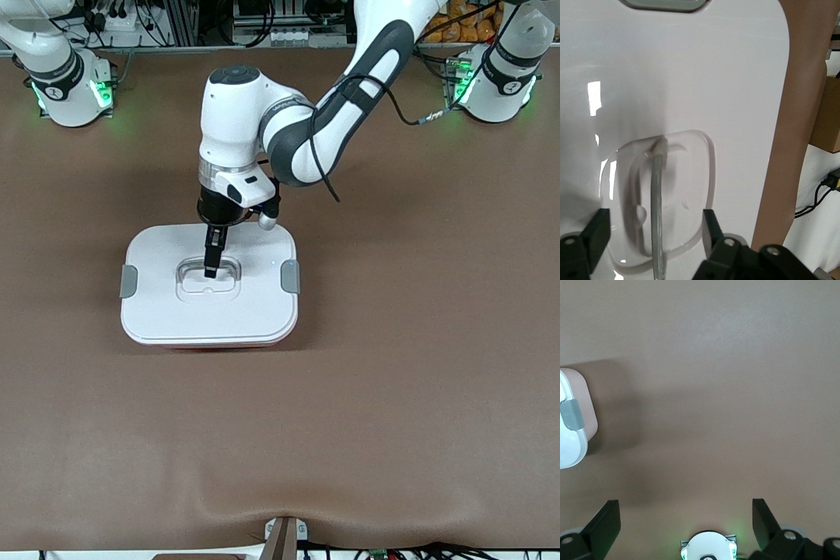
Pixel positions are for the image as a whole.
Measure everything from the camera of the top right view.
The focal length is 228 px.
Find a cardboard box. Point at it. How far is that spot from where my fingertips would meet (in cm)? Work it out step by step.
Where the fingertips would meet: pixel (655, 229), depth ≈ 16.4 cm
Cardboard box: pixel (835, 112), depth ≈ 50.1 cm
Ahead = object depth − fingertip depth = 50.1 − 16.4 = 33.7 cm
Right of the fingertips ≈ 37.8 cm
Down from the fingertips ≈ -13.1 cm
Total distance = √(ahead² + right² + down²) = √(33.7² + 37.8² + (-13.1)²) = 52.3 cm
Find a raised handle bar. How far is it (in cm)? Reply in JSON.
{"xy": [657, 206], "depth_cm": 14.9}
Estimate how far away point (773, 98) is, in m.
0.20
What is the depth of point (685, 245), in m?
0.22
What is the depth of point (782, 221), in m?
0.61
